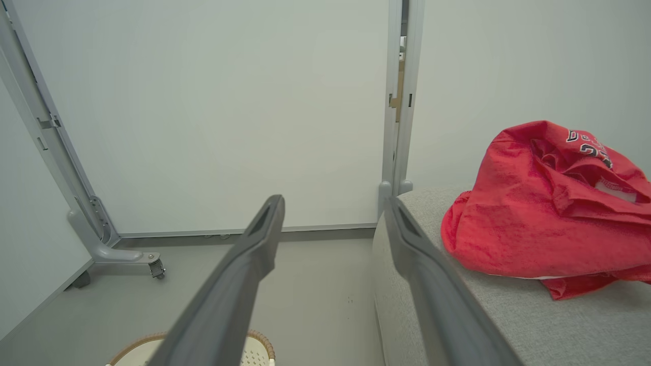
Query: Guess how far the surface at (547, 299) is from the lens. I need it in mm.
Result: 253
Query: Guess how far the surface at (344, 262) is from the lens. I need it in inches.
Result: 31.9
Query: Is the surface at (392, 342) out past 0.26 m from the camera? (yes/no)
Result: yes
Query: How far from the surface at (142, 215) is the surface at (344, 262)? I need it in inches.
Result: 28.1
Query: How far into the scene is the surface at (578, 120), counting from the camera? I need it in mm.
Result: 712
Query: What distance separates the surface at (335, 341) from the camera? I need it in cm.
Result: 58.2
